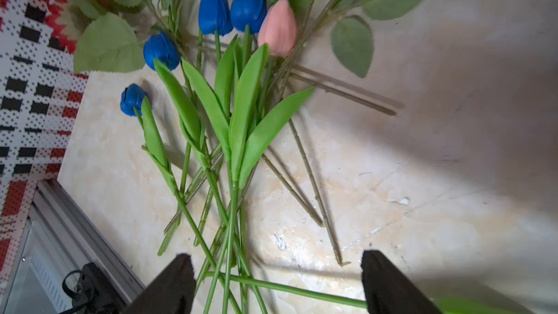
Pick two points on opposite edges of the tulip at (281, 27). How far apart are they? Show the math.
True size ~ 3.0 cm
Edge pixels: (265, 19), (296, 35)
Apparent size = sqrt((296 - 265)**2 + (35 - 19)**2) = 35 px
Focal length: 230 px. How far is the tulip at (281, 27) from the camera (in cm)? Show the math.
Depth = focal length * true size / apparent size = 230 * 3.0 / 35 = 19.7 cm
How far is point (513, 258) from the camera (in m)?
0.158
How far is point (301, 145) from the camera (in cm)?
21.6
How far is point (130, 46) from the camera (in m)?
0.315
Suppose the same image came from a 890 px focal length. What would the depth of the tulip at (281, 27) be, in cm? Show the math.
Depth = focal length * true size / apparent size = 890 * 3.0 / 35 = 76.3 cm
